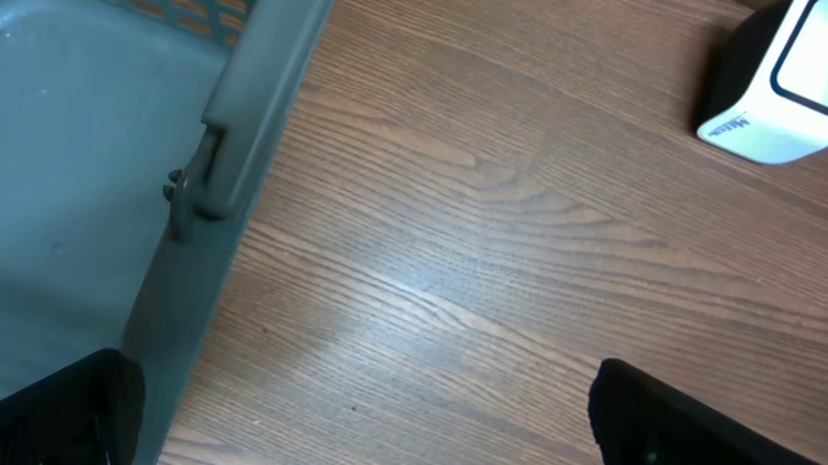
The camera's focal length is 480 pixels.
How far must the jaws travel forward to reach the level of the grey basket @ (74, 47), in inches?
I'd say 12.8 in.

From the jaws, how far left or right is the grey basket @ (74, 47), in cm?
About 23.0 cm to the left, I think.

